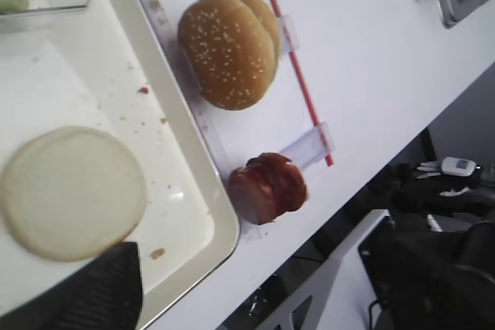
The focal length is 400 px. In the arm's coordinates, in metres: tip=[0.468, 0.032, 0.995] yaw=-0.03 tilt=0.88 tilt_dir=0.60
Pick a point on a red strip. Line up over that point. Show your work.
Red strip: pixel (314, 118)
Going straight down, the gripper lands at: (42, 241)
Offset right in the image ≈ 0.289 m
Offset up in the image ≈ 0.131 m
Image right, in the arm's axes = (cos(yaw), sin(yaw)) = (cos(-0.03), sin(-0.03)) = (1.000, -0.030)
Image up, in the arm's axes = (-sin(yaw), cos(yaw)) = (0.030, 1.000)
Move = offset right × image right + offset up × image up = 0.289 × (1.000, -0.030) + 0.131 × (0.030, 1.000) = (0.293, 0.122) m
Goal = tip + move = (0.468, 0.032) + (0.293, 0.122) = (0.761, 0.154) m
Length of the move = √(0.293² + 0.122²) = 0.317 m
Lined up before the move (within 0.02 m)? 0.317 ≥ 0.02, so no
